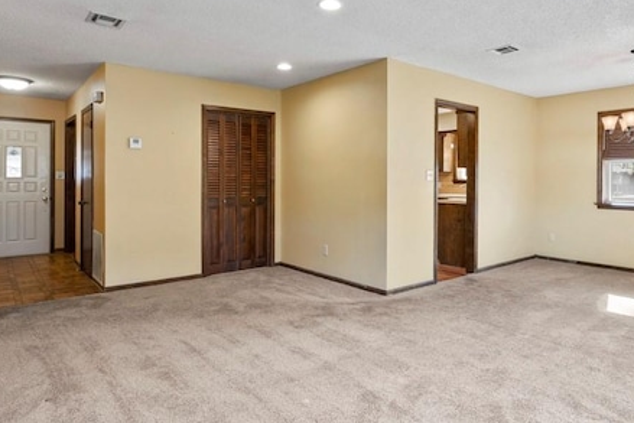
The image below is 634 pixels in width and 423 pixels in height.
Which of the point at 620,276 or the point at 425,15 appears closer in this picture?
the point at 425,15

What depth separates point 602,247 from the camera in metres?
6.19

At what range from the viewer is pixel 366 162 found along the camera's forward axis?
497cm

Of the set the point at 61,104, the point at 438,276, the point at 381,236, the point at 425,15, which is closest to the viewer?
the point at 425,15

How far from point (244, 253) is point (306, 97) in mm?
2245

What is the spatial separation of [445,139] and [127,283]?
5231mm

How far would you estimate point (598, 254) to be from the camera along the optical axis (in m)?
6.24

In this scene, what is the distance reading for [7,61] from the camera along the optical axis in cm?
479

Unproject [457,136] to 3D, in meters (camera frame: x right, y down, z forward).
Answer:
(2.15, -1.16, 6.77)

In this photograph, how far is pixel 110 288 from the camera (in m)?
4.95

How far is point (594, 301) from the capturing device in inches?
178

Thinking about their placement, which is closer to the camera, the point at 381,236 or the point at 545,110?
the point at 381,236

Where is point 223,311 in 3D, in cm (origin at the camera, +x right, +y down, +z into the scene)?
(-86, 90, 424)

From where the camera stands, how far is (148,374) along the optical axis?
9.51 ft

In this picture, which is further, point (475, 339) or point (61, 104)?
point (61, 104)

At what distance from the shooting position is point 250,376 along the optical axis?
2.88 meters

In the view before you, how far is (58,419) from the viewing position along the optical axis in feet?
7.82

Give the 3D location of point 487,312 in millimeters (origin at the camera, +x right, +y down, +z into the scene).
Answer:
(1573, 921, 4185)

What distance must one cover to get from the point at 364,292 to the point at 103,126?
11.1 ft

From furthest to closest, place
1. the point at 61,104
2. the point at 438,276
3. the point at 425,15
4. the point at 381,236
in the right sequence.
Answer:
the point at 61,104 > the point at 438,276 > the point at 381,236 > the point at 425,15

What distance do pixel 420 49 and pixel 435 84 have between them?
0.95m

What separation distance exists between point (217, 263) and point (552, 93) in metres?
5.32

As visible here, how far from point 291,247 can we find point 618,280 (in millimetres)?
4085
